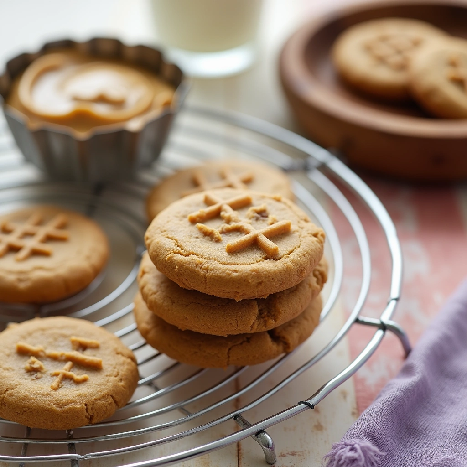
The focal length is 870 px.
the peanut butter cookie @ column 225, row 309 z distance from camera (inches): 12
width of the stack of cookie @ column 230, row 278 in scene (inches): 3
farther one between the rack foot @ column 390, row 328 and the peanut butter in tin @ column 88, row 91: peanut butter in tin
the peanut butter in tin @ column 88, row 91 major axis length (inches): 3
